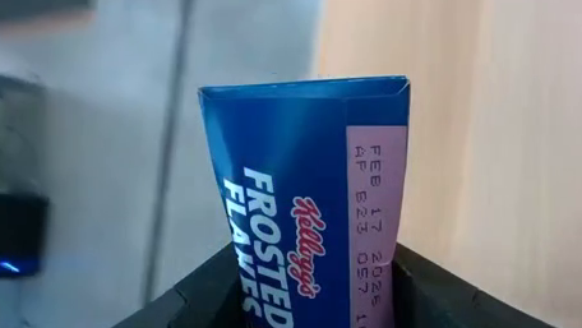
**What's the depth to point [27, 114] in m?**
2.64 m

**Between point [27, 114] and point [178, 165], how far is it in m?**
1.50 m

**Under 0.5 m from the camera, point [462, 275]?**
Yep

